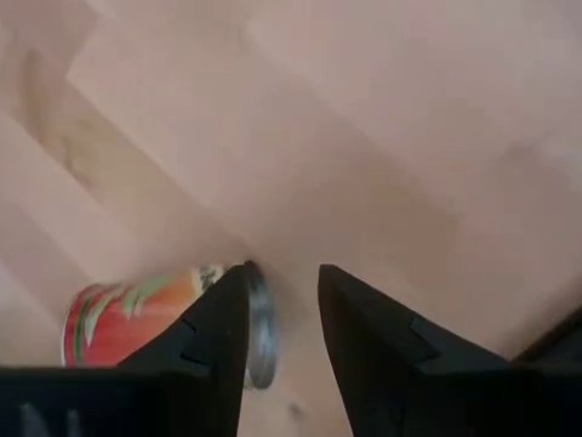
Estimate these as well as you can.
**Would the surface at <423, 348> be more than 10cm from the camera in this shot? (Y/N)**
N

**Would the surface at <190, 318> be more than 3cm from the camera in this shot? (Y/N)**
Y

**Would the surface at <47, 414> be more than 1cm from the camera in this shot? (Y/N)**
Y

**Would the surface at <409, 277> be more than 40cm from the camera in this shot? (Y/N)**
N

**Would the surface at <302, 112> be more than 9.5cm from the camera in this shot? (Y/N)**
Y

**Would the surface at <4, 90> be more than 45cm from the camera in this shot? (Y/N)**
N

